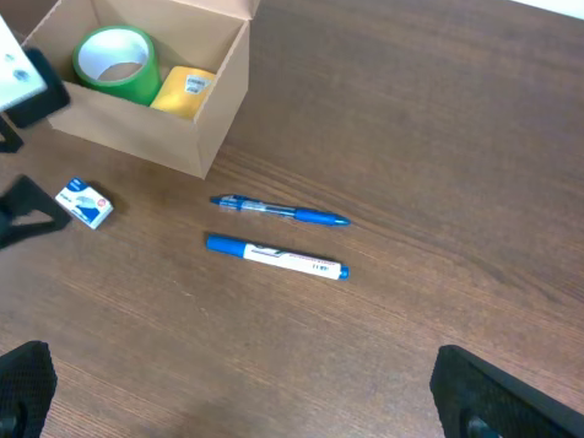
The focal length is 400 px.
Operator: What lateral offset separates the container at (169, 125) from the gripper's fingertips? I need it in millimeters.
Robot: left 70 mm
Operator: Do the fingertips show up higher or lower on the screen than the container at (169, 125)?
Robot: lower
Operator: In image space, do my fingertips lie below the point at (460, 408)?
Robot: no
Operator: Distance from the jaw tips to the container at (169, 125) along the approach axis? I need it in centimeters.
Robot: 29.3 cm
